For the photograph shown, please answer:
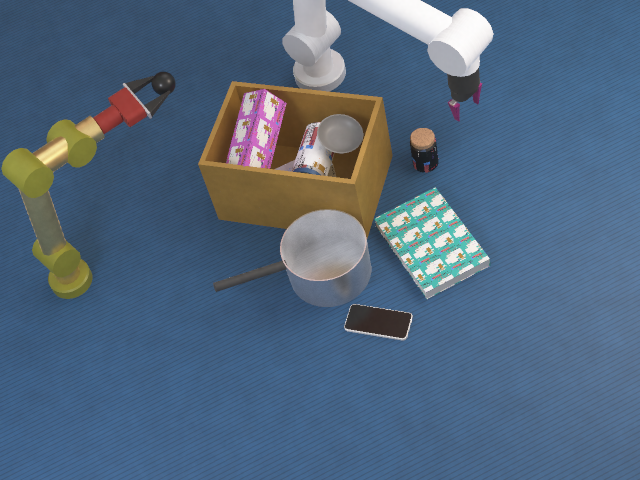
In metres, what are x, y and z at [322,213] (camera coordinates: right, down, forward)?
(0.006, -0.062, 2.928)

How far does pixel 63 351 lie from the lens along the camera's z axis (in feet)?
9.657

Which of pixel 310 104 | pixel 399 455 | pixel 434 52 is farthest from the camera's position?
pixel 310 104

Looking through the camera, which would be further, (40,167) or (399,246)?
(399,246)

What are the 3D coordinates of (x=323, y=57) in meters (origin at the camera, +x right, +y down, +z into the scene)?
(0.009, -0.469, 3.222)

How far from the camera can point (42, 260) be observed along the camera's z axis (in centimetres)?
293.7

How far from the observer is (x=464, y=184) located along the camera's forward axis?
3.042 metres

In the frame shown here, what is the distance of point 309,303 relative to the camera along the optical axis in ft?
9.559

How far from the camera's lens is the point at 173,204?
123.90 inches

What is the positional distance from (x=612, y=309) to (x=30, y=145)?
1.577 m

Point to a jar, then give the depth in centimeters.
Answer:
(424,150), 300.9 centimeters

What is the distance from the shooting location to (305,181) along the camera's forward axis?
9.379ft

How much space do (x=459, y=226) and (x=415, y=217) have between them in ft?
0.355

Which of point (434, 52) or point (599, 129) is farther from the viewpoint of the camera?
point (599, 129)

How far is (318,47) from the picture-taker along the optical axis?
3.158 m

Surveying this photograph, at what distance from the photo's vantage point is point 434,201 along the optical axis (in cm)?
299.0

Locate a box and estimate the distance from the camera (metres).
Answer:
(256, 130), 2.928 metres

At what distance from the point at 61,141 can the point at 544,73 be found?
123.7 centimetres

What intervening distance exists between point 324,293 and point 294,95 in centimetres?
50.2
